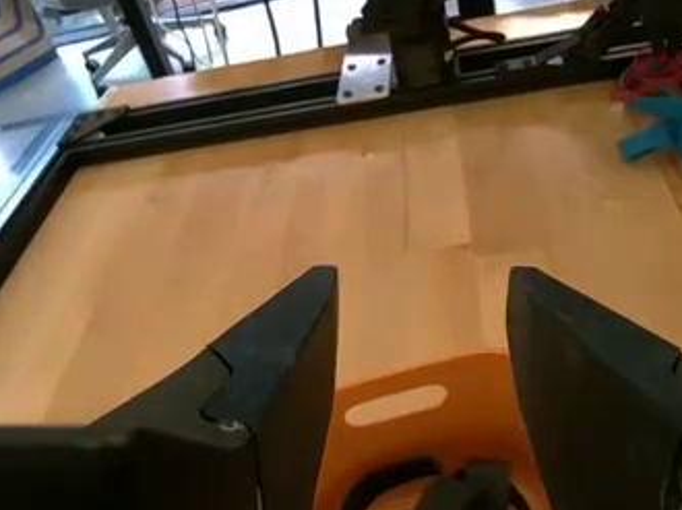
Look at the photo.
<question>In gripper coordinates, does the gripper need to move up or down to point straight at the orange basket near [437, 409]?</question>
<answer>down</answer>
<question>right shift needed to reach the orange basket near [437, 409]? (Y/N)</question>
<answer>Y</answer>
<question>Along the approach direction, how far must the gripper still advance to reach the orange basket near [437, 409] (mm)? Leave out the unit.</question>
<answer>150</answer>
